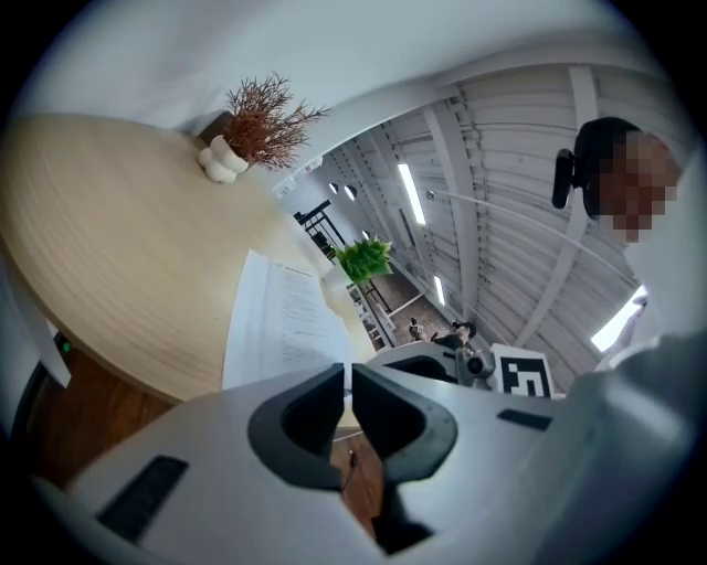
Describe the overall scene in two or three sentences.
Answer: A gripper with dark jaw pads is held near a light wooden table that has printed pages and decorative plants on it. The view is tilted and strongly curved by a wide-angle lens. Behind the table is an indoor space with a white beamed ceiling and bright strip lights, and a person wearing a dark cap is at the right.
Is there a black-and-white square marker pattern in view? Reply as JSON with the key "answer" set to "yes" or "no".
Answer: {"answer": "yes"}
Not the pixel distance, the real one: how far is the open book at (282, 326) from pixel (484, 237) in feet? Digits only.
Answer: 10.7
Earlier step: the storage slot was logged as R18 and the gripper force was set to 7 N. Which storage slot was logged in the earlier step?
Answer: R18
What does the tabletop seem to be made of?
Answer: Light-coloured wood
